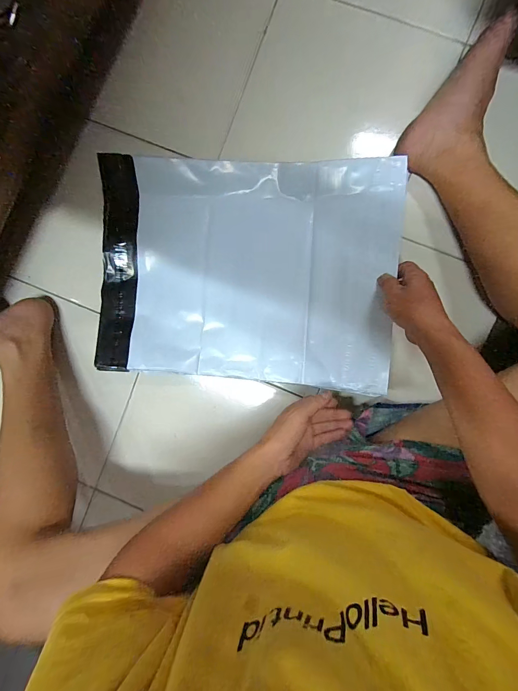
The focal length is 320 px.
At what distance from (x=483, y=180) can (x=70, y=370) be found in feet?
2.312

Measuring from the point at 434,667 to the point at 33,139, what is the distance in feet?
2.396

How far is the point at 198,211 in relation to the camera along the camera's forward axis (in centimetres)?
50.8

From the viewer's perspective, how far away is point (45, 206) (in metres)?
0.528

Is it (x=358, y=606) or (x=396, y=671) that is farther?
(x=358, y=606)

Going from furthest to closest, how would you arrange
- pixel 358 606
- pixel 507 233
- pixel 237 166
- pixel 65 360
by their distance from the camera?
pixel 65 360 → pixel 237 166 → pixel 507 233 → pixel 358 606

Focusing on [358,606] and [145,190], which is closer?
[358,606]

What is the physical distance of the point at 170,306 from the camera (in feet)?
1.727

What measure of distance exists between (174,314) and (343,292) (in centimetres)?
27.3

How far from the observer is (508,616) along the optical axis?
0.199 metres

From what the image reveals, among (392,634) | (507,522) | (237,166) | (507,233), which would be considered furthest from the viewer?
(237,166)

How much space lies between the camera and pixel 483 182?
1.413 feet

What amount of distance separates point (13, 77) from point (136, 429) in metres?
0.550

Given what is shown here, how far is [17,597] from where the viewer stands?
0.408 metres

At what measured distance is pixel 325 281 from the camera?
0.491 meters

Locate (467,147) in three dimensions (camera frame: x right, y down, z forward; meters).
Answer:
(0.286, -0.271, 0.435)

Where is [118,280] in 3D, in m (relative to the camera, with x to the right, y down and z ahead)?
(-0.233, -0.107, 0.526)

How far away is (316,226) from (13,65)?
1.547 ft

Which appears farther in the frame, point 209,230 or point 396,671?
point 209,230

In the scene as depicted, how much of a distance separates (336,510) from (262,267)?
1.170 ft

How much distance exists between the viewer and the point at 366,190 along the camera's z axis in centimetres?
47.0

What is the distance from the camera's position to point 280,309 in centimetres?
50.8

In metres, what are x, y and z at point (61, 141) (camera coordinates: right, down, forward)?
(-0.315, -0.325, 0.507)
